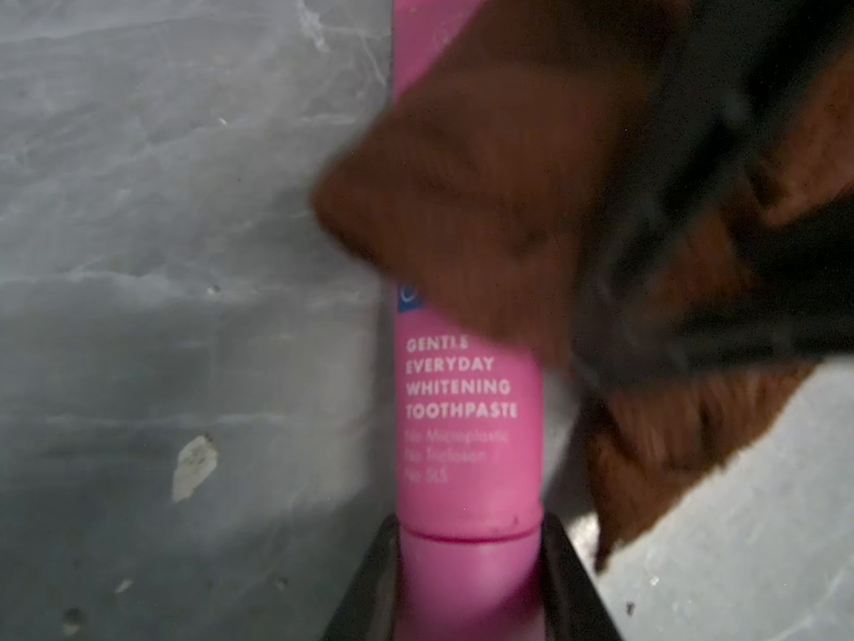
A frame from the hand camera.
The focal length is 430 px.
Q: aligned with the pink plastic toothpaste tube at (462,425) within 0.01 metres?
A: No
